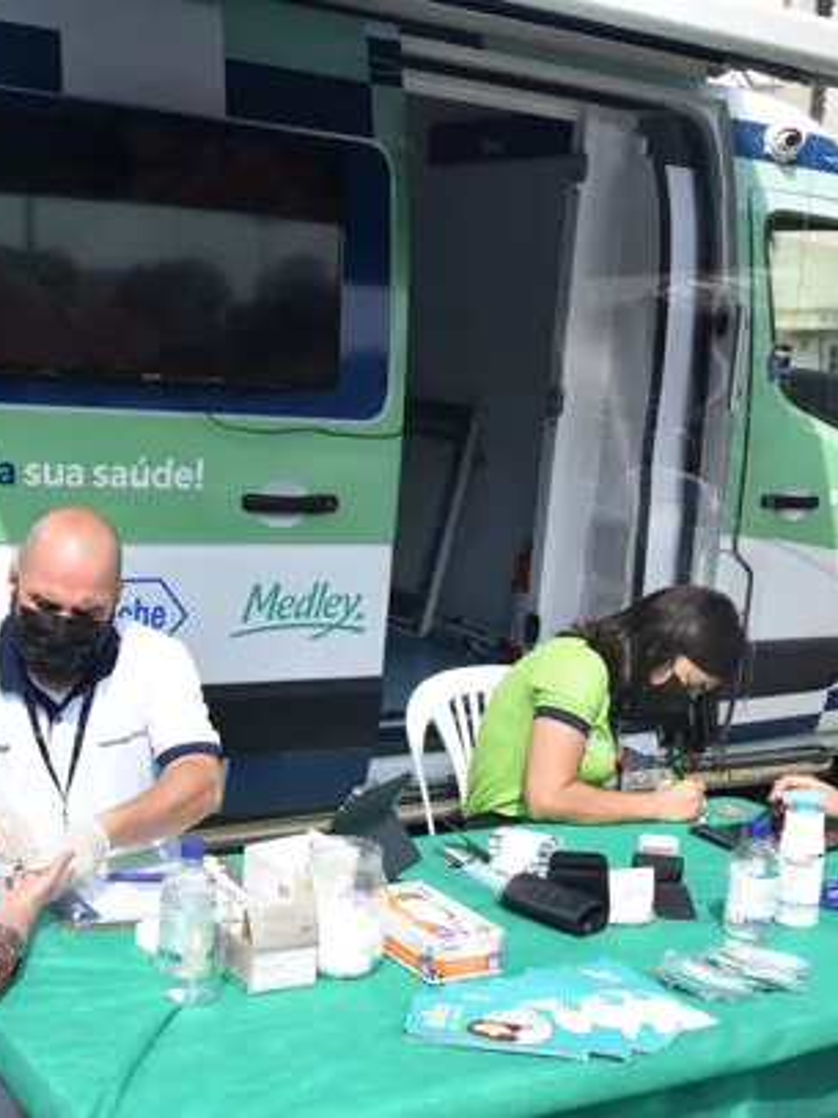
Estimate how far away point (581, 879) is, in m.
2.496
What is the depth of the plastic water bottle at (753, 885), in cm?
240.8
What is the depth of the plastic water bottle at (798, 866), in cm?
248.8
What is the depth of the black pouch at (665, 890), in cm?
259.2
